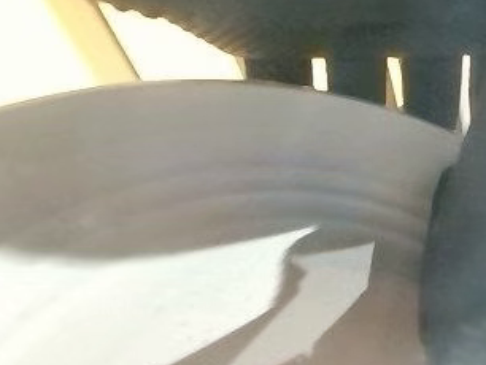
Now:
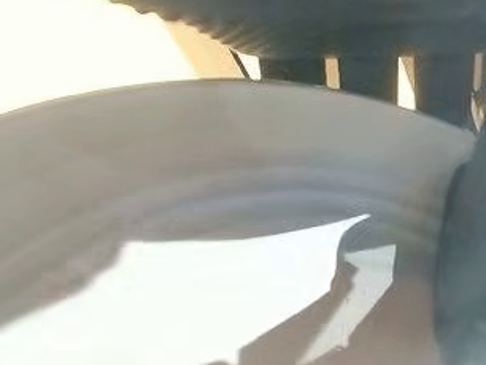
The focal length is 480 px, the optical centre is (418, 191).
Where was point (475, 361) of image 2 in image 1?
moved
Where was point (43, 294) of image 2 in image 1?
out of view
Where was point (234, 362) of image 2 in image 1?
out of view
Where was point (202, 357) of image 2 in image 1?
out of view
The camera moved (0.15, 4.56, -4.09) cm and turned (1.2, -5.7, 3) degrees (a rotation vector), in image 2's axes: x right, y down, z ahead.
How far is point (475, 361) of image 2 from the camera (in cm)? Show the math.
Match in image 1: it moved, so can't triangulate
Estimated depth ≈ 10.3 cm
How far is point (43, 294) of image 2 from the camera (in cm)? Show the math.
Match in image 1: out of view, so can't triangulate
Estimated depth ≈ 11.6 cm
